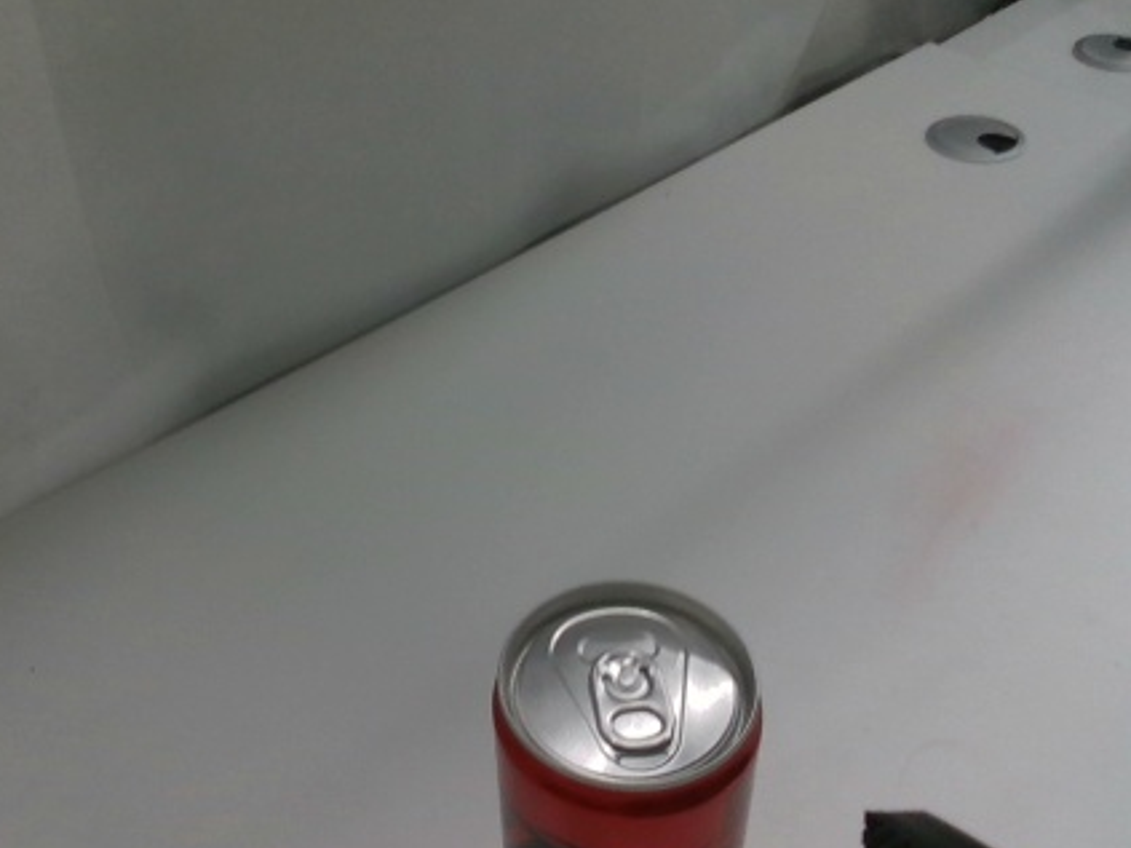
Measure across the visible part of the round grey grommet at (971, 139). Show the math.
True size ~ 5.0 cm
Opposite edges: (926, 139), (1022, 139)
Size in the image = 1022 - 926 = 96 px
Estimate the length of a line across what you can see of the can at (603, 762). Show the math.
True size ~ 4.8 cm
Opposite edges: (498, 762), (755, 762)
Size in the image = 755 - 498 = 257 px
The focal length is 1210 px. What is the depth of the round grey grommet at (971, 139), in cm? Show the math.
Distance = focal length * true size / size in the image = 1210 * 5.0 / 96 = 63.0 cm
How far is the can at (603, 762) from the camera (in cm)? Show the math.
Distance = focal length * true size / size in the image = 1210 * 4.8 / 257 = 22.6 cm
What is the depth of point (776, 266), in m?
0.578
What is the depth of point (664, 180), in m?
0.630
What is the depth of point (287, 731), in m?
0.419
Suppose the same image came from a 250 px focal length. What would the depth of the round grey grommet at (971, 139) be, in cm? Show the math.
Distance = focal length * true size / size in the image = 250 * 5.0 / 96 = 13.0 cm
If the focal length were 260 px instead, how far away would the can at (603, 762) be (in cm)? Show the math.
Distance = focal length * true size / size in the image = 260 * 4.8 / 257 = 4.9 cm
